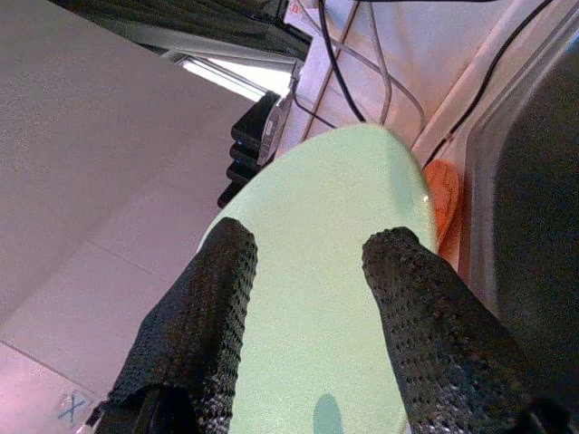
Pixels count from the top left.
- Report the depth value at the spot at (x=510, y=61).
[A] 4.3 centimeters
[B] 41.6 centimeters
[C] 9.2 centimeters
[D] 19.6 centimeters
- B
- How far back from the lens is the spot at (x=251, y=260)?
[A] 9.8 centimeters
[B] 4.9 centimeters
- A
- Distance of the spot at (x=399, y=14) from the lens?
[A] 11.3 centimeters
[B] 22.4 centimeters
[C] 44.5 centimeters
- C
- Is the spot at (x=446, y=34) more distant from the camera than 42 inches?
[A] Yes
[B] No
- B
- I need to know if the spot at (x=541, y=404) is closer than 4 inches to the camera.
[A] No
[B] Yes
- B
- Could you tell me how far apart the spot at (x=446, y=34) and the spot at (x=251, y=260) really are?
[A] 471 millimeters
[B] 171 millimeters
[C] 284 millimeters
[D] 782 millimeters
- A
